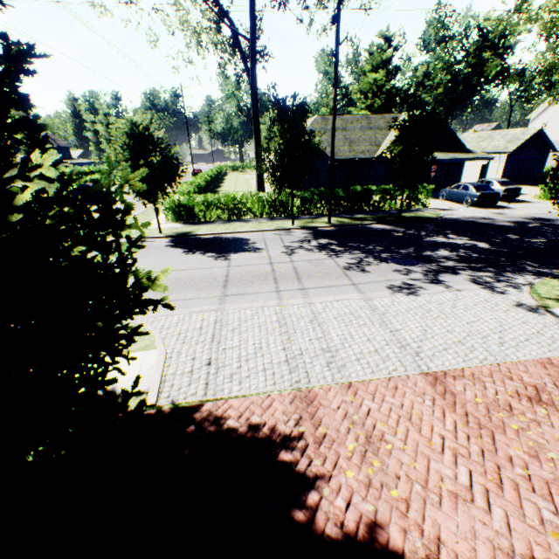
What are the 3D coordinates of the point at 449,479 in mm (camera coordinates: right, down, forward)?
(2260, 2655, 3719)

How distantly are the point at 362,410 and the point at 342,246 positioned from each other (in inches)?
383

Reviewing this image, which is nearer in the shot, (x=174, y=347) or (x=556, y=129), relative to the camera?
(x=174, y=347)

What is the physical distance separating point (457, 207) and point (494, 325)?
1764 centimetres

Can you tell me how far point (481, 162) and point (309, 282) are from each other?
119ft

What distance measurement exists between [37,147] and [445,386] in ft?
140

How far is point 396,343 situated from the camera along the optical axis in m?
6.78

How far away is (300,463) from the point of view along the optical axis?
160 inches

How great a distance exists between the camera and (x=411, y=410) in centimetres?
492

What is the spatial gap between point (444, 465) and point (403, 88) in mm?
64910

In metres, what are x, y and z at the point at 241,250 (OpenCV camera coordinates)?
(-1.87, -1.44, 13.75)

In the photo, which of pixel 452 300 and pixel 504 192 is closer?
pixel 452 300

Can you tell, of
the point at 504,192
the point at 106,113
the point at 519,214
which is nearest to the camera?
the point at 519,214

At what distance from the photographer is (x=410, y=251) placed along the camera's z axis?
41.7 feet

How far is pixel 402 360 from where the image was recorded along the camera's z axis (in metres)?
6.28

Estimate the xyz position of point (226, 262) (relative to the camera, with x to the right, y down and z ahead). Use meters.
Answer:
(-2.32, -0.75, 12.26)

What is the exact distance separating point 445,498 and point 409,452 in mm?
677

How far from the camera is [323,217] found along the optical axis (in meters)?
19.3

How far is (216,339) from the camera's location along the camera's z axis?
23.4 ft

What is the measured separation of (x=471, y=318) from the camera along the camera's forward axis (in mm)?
7613

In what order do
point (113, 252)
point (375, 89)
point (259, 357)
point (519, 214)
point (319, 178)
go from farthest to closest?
point (375, 89), point (319, 178), point (519, 214), point (259, 357), point (113, 252)

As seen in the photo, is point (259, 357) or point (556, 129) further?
point (556, 129)

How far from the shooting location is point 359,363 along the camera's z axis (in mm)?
6219
